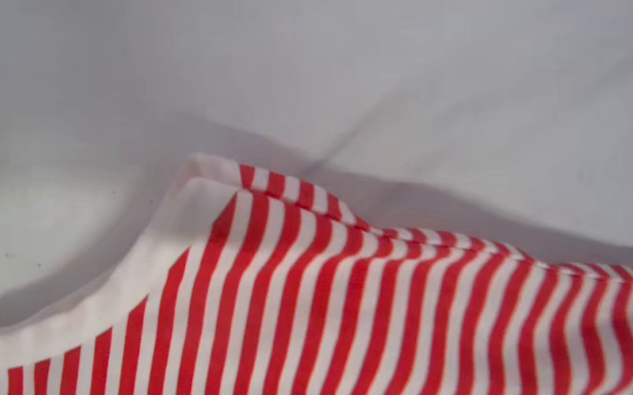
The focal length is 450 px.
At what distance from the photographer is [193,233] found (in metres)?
0.143

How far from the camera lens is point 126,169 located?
0.442ft

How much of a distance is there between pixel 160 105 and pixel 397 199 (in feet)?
0.271

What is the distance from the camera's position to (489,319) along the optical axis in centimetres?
17.8

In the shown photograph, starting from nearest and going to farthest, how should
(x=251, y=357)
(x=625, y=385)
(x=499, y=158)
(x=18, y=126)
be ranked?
(x=18, y=126) < (x=251, y=357) < (x=499, y=158) < (x=625, y=385)

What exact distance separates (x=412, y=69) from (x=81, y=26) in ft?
0.345

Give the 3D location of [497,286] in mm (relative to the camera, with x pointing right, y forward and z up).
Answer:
(56, 177, -28)

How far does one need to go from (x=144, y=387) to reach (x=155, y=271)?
0.038 m

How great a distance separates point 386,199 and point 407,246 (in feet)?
0.052

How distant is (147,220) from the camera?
13.9 centimetres

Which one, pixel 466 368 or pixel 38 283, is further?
pixel 466 368

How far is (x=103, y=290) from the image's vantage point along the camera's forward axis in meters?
0.136

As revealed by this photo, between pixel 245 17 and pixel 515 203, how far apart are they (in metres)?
0.107

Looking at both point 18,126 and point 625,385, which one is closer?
point 18,126

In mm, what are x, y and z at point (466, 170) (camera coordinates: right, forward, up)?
(45, 172, 8)

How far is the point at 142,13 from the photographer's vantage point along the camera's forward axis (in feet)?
0.431

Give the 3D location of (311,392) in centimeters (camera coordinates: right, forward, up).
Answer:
(-0.4, 16.3, -6.2)

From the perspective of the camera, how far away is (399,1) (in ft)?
0.518

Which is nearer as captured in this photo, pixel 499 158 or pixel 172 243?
pixel 172 243

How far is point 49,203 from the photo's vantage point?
12.8 centimetres

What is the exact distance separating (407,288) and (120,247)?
0.315 ft

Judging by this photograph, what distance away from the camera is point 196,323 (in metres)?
0.147

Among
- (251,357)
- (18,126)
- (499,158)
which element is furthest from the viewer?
(499,158)
